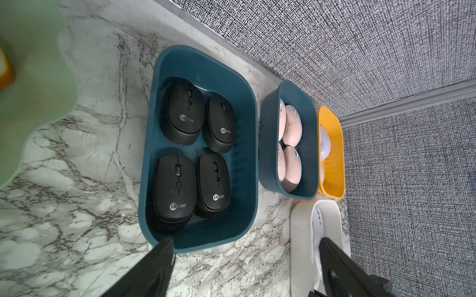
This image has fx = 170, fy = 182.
I want to know how far the dark teal plastic box located at (182, 62) is from the camera.
A) 9 inches
B) 7 inches
A
I want to know how far the black mouse located at (184, 109) is from the camera.
A) 10 inches
B) 16 inches
A
I want to know how far the dark teal plastic bin located at (288, 92) is from the camera.
A) 15 inches
B) 10 inches
C) 7 inches
D) 5 inches
A
To line the hand up with the dark teal plastic box located at (182, 62), how far left or right, and how far up or down?
A) left: 3 inches / down: 3 inches
B) right: 3 inches / up: 3 inches
C) left: 3 inches / up: 3 inches
D) right: 3 inches / down: 3 inches
C
Which side would I find the black mouse located at (184, 109) on relative to my fingers, left or right?
A) right
B) left
B
Teleop check: in the wrist view, should I jog up or down to line up with the dark teal plastic bin located at (288, 92), and how far?
A) up: 1 inch
B) down: 1 inch
A
Am I to the right of the dark teal plastic bin located at (288, 92), meaning I should slide left?
A) No
B) Yes
A
